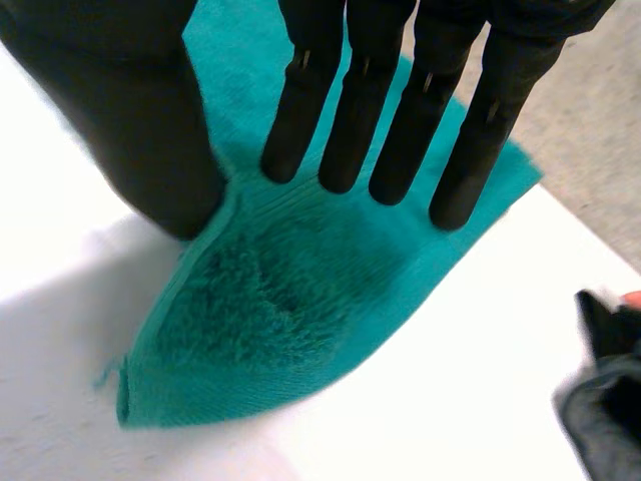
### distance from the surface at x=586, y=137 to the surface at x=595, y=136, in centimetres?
Approximately 0.9 cm.

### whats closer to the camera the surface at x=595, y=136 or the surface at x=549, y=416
The surface at x=549, y=416.

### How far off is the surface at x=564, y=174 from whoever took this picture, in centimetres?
Approximately 51.9 cm.

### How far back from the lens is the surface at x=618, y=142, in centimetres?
Approximately 48.1 cm.

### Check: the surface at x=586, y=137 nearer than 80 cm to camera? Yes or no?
Yes.

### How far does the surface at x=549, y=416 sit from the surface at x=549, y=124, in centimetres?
Approximately 44.6 cm.

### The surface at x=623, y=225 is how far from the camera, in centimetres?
Approximately 50.8 cm.

